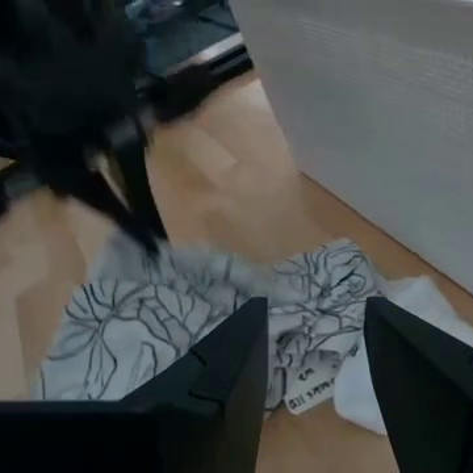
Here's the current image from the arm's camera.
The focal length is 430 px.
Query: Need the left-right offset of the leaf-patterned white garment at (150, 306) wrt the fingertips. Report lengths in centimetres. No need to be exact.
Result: Left: 10 cm
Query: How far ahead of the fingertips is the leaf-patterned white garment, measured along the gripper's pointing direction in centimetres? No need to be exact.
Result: 18 cm
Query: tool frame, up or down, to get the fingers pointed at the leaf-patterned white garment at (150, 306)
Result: Down
